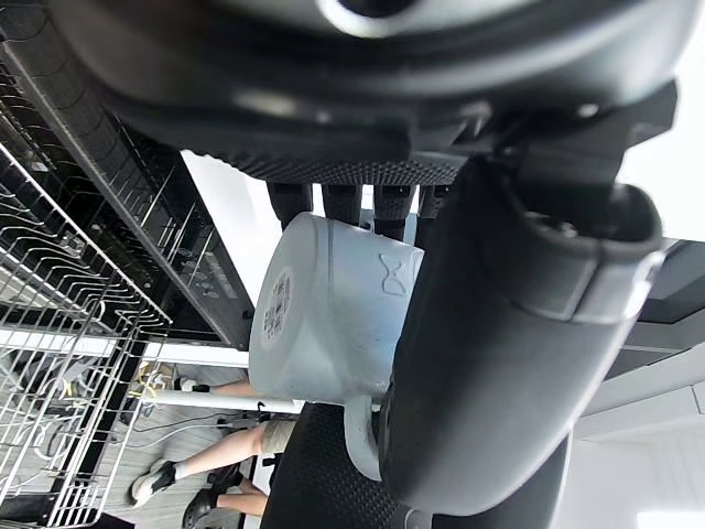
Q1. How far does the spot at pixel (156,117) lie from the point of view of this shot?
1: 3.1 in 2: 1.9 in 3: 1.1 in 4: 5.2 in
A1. 2

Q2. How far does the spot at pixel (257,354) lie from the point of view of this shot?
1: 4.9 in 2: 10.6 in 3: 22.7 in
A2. 1

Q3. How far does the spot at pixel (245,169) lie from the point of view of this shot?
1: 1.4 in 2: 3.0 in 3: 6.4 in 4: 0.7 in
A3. 2

